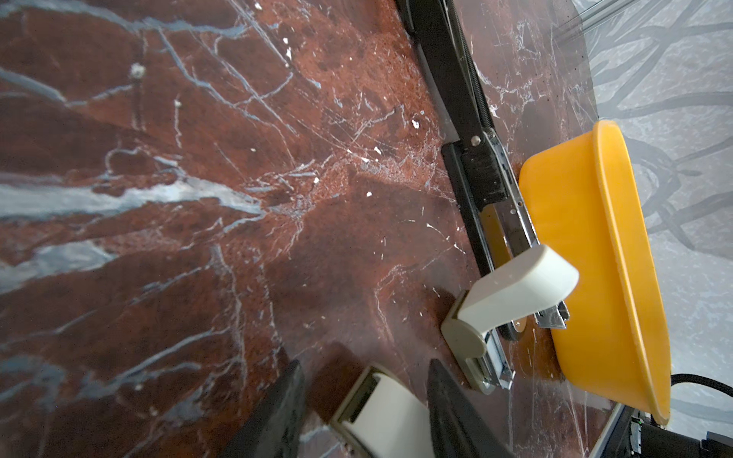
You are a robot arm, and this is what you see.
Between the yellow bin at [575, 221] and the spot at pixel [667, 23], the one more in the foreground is the yellow bin at [575, 221].
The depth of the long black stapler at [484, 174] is 17 centimeters.
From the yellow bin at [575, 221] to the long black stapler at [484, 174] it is 10 centimeters.
